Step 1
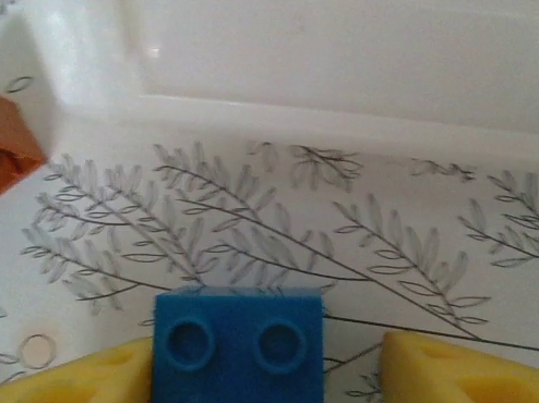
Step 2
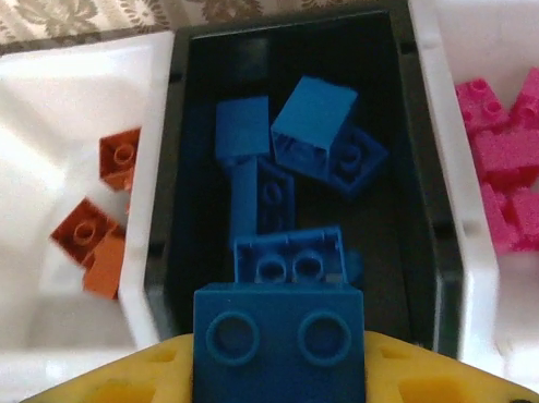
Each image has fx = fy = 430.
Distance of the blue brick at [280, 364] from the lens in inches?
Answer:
around 2.9 inches
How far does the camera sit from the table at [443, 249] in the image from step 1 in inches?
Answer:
around 3.8 inches
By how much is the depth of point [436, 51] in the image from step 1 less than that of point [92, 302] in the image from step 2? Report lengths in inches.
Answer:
7.7 inches
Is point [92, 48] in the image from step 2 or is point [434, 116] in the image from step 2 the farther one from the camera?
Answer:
point [92, 48] in the image from step 2
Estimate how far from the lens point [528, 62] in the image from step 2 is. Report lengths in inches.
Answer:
around 9.1 inches
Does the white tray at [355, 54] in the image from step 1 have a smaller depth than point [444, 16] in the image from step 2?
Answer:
yes
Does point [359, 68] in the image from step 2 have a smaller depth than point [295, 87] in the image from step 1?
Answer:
no
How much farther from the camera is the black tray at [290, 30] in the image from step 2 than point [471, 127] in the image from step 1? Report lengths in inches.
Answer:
5.9 inches
